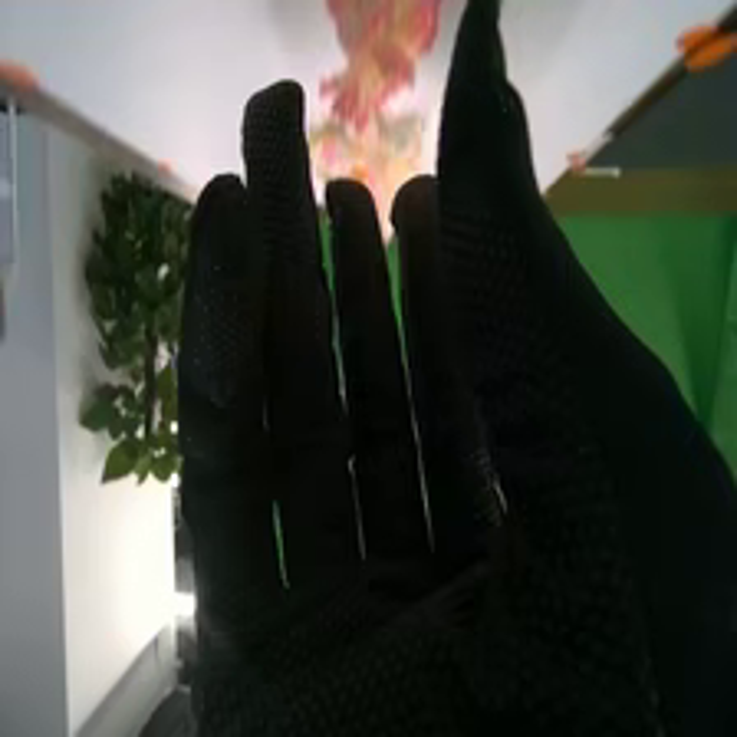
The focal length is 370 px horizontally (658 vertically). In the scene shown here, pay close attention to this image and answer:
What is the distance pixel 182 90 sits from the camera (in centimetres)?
19.0

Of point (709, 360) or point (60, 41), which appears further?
point (709, 360)

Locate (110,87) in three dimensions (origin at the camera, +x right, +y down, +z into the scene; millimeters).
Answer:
(-134, -80, 188)

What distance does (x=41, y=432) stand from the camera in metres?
2.260

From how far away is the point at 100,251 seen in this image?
97.00 inches

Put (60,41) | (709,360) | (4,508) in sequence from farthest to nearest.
(4,508)
(709,360)
(60,41)

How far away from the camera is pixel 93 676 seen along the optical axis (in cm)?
257.0

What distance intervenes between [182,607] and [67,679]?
3.420 feet

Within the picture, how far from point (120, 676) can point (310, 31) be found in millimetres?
3532

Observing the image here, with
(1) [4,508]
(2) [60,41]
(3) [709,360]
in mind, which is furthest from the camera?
(1) [4,508]

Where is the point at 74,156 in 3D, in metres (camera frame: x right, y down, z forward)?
(-1.874, -0.742, 2.316)

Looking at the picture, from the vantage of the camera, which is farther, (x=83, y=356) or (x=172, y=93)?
(x=83, y=356)

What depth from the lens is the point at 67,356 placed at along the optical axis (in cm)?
230.9

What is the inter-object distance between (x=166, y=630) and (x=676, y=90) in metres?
3.908

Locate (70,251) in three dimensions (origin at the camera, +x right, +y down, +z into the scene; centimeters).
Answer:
(-189.0, -40.3, 231.0)

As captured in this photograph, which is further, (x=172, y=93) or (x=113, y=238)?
(x=113, y=238)

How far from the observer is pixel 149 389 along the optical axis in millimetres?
2601

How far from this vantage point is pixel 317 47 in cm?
16.1

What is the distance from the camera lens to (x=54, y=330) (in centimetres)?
222.9

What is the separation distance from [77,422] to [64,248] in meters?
0.622

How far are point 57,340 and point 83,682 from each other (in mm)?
1313

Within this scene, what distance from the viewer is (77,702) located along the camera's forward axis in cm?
244.1

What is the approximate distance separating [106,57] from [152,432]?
287.2 centimetres
